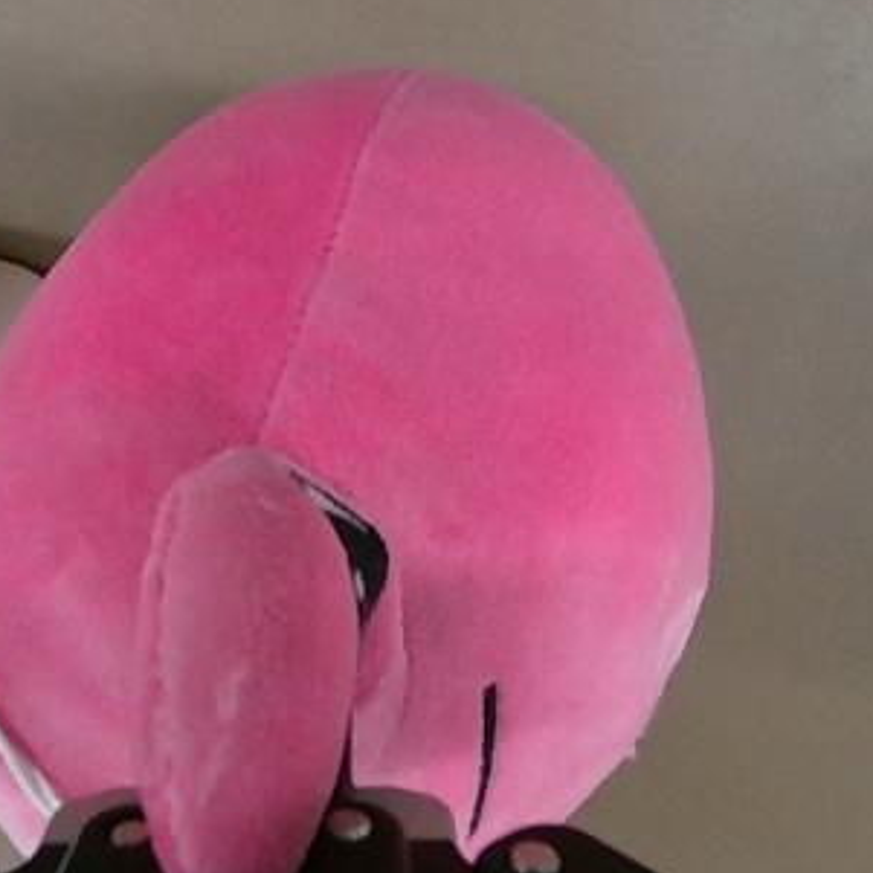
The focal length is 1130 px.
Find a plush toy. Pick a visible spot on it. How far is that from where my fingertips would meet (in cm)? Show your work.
Where the fingertips would meet: at (266, 738), depth: about 16.4 cm
Plush toy: at (329, 456), depth: about 17.0 cm
Ahead = object depth - fingertip depth = 17.0 - 16.4 = 0.6 cm
Right of the fingertips: about 0.9 cm
Down from the fingertips: about -4.0 cm
Distance = sqrt(ahead^2 + right^2 + down^2) = sqrt(0.6^2 + 0.9^2 + (-4.0)^2) = 4.1 cm
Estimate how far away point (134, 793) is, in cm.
12.3
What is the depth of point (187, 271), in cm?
19.2
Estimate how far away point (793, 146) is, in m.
0.421
